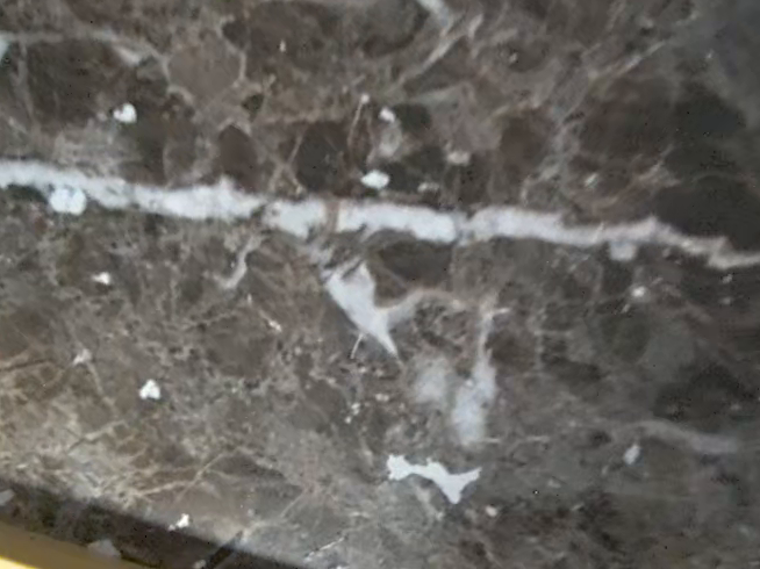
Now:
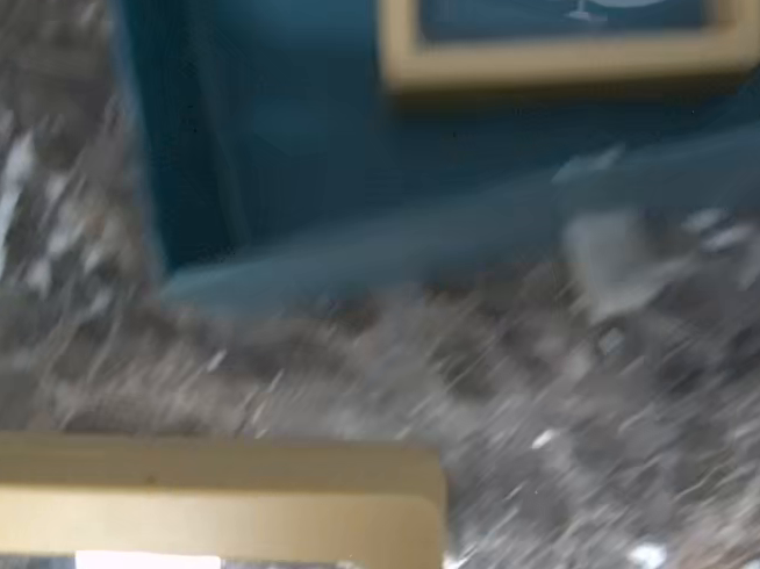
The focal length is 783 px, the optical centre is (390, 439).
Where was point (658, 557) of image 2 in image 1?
out of view
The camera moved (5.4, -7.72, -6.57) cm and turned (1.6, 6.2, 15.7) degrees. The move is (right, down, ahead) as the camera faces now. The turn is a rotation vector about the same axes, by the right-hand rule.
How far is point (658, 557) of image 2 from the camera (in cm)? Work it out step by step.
Same point in image 1: out of view, so can't triangulate
Estimated depth ≈ 21.0 cm
